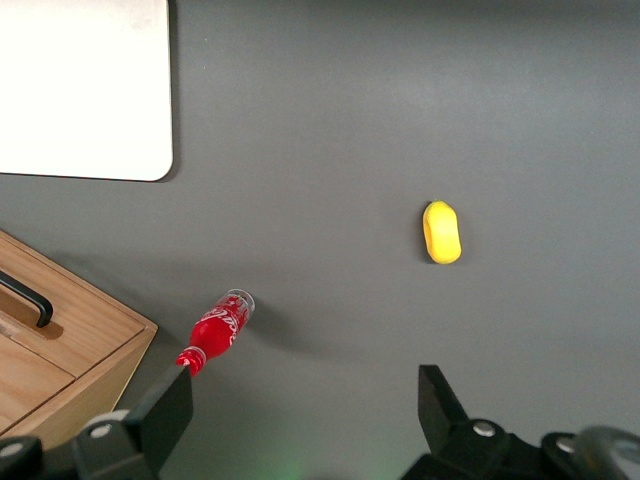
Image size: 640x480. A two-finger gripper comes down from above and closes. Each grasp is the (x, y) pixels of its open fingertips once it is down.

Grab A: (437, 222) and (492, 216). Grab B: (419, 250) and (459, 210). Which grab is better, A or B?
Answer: B

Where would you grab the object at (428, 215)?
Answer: [[416, 235], [461, 228]]

